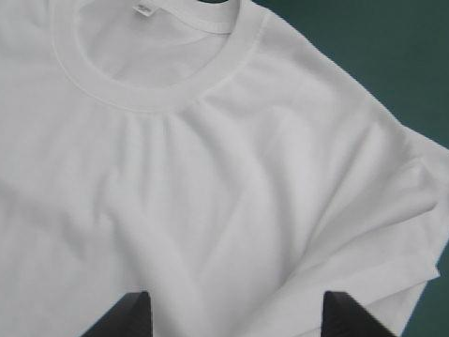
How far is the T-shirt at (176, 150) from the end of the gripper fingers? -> 9.8 inches, roughly.
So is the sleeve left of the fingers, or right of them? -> I'm going with right.
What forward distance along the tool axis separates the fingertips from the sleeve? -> About 8.8 inches along the axis.
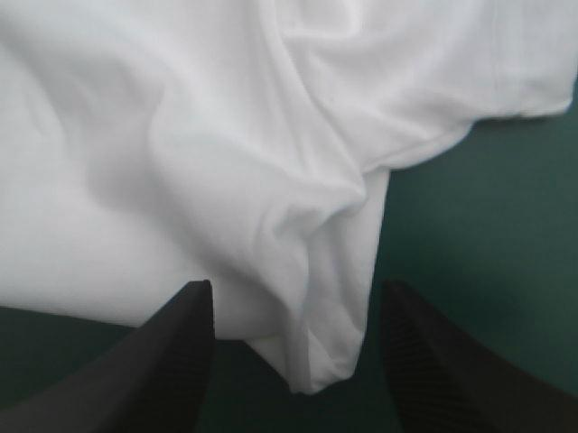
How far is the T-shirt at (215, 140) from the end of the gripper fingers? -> 2.4 inches, roughly.
